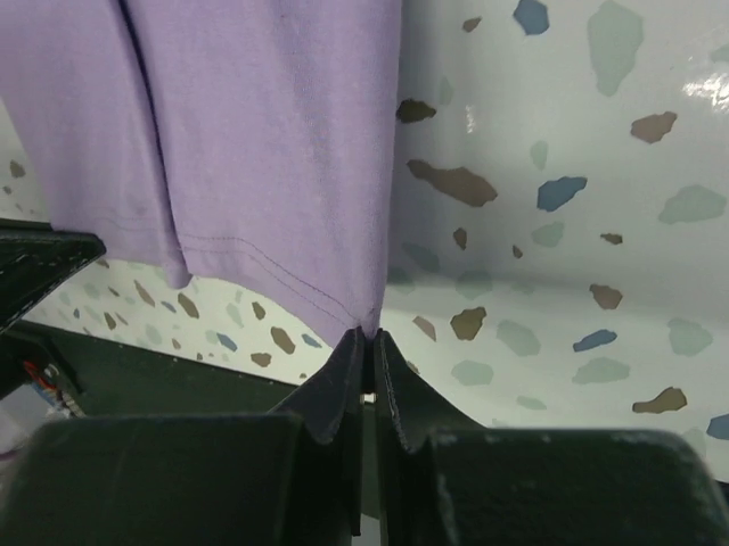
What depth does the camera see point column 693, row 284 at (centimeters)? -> 13.2
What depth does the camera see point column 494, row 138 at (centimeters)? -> 13.4
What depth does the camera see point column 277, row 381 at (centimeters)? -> 27.6
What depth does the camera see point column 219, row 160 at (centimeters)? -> 18.8
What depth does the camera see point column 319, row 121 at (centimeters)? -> 15.1
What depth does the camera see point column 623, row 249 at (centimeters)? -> 13.6
